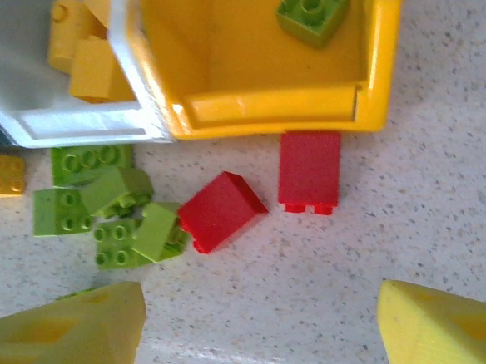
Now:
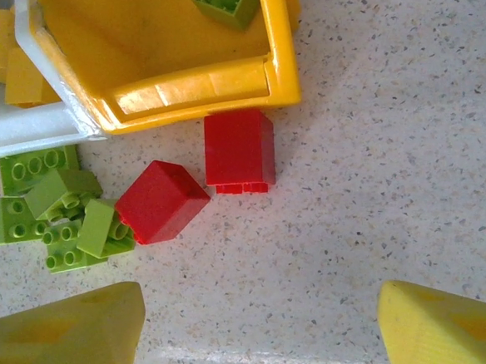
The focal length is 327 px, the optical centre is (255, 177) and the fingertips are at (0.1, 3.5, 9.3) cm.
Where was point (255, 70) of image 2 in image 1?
[344, 94]
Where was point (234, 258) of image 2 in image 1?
[287, 275]
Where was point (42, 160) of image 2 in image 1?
[96, 155]
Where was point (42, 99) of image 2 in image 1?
[109, 95]
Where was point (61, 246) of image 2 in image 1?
[111, 244]
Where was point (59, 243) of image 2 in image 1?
[110, 240]
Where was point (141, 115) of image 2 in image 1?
[216, 125]
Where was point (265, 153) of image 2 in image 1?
[337, 176]
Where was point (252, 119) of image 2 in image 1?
[331, 141]
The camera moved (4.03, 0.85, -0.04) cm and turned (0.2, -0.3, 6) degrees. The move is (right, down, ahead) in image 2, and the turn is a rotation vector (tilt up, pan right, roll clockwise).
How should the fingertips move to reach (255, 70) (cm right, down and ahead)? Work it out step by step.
Same point in image 1: (344, 94)
Lens distortion: small
Corrected for the turn = (344, 94) rotated by (-0.2, 0.3, -6) degrees = (337, 86)
Parallax in x = 337 - 255 = 82 px
Pixels from centre = 337 - 255 = 82 px
Depth = (focal length * move right - pixels from centre * move ahead) / parallax = (327 * 4.03 - 82 * (-0.04)) / 82 = (1317.81 - (-3.28)) / 82 = 1321.09 / 82 = 16.1 cm
Right of the camera = (x - centre x) * depth / focal length = (255 - 255) * 16.1 / 327 = 0.0 cm
Down from the camera = (y - centre y) * depth / focal length = (70 - 177) * 16.1 / 327 = -5.3 cm
From the fingertips = (right, down, depth) - fingertips = (0.0, -5.3, 16.1) - (0.1, 3.5, 9.3) = (-0.1, -8.8, 6.8) cm
Would the fingertips close on that exact spot? no
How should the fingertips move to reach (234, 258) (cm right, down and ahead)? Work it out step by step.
Same point in image 1: (287, 275)
Lens distortion: small
Corrected for the turn = (287, 275) rotated by (-0.2, 0.3, -6) degrees = (299, 272)
Parallax in x = 299 - 234 = 65 px
Pixels from centre = 299 - 255 = 44 px
Depth = (focal length * move right - pixels from centre * move ahead) / parallax = (327 * 4.03 - 44 * (-0.04)) / 65 = (1317.81 - (-1.76)) / 65 = 1319.57 / 65 = 20.3 cm
Right of the camera = (x - centre x) * depth / focal length = (234 - 255) * 20.3 / 327 = -1.3 cm
Down from the camera = (y - centre y) * depth / focal length = (258 - 177) * 20.3 / 327 = 5.0 cm
From the fingertips = (right, down, depth) - fingertips = (-1.3, 5.0, 20.3) - (0.1, 3.5, 9.3) = (-1.4, 1.5, 11.0) cm
Would the fingertips close on that exact spot? no
